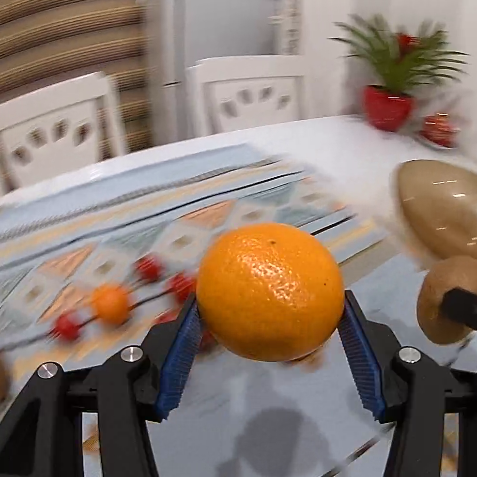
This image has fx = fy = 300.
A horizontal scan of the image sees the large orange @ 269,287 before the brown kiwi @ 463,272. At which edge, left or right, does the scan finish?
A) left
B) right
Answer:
B)
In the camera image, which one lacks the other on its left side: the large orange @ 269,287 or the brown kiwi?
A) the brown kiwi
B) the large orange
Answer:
B)
